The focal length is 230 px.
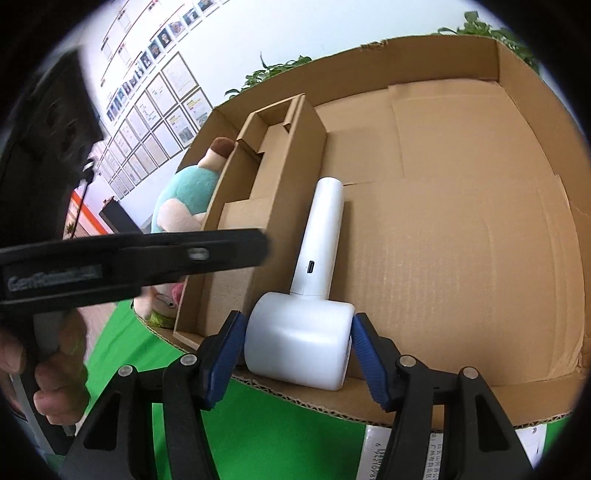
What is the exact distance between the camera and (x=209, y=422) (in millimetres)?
164

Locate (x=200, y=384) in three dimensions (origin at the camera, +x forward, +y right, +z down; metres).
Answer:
(0.068, -0.035, 0.047)

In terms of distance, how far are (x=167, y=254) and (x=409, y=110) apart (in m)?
0.275

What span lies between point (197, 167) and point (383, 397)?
260mm

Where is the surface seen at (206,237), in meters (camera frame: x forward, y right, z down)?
(0.097, -0.040, -0.009)

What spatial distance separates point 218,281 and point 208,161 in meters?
0.136

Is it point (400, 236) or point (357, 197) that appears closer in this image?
point (400, 236)

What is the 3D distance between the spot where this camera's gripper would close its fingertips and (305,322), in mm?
8

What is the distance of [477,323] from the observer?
11.3 centimetres

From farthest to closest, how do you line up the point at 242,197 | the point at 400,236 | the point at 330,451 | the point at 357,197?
1. the point at 242,197
2. the point at 357,197
3. the point at 400,236
4. the point at 330,451

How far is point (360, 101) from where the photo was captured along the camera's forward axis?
0.799 feet

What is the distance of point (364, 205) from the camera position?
0.191 m

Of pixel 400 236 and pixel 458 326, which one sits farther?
pixel 400 236

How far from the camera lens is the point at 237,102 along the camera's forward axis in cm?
30.1

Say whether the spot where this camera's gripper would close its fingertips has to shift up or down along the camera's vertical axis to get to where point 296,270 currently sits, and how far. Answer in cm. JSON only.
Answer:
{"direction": "up", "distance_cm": 2.7}

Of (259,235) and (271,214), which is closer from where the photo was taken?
(259,235)

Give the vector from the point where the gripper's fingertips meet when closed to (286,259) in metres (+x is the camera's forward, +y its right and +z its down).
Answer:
(0.051, -0.008, -0.034)

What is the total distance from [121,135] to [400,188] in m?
2.464

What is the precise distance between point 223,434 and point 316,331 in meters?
0.145

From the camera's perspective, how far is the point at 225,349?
0.090 meters

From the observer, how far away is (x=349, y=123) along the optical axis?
0.239 metres

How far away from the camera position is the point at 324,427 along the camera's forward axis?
0.432 feet

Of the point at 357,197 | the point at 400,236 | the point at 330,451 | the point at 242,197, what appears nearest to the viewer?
the point at 330,451

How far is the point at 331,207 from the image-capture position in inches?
6.86

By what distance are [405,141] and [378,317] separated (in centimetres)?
17.5

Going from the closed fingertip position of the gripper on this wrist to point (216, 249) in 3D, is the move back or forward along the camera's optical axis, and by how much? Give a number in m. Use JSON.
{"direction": "back", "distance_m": 0.030}

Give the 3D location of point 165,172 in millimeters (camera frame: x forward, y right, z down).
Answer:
(1707, -1164, -758)
